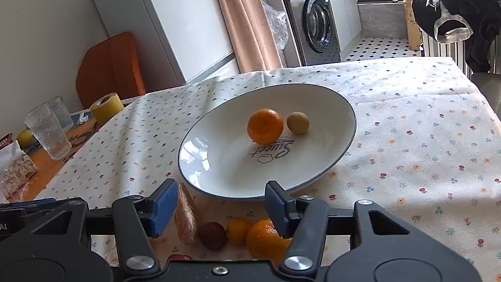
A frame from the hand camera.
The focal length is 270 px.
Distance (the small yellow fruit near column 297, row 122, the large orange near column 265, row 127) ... 4 cm.
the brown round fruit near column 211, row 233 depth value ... 22 cm.
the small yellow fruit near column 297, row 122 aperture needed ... 3 cm.
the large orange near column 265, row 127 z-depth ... 31 cm.
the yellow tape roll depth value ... 61 cm.
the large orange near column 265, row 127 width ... 4 cm.
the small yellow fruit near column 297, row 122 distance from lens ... 31 cm.
